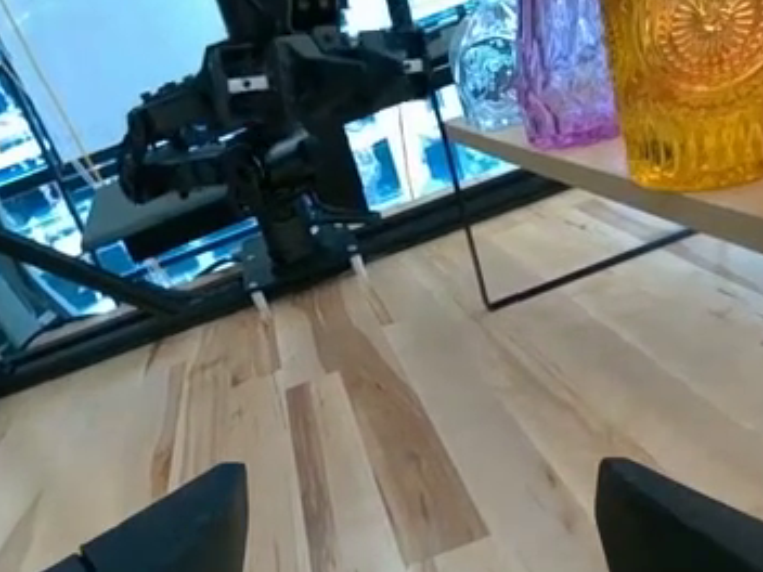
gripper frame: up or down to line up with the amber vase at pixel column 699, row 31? Up
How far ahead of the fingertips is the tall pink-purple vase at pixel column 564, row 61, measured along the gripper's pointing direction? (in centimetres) 24.9 centimetres
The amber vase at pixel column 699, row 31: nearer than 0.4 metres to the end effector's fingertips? Yes
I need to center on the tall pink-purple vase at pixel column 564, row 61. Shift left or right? Right
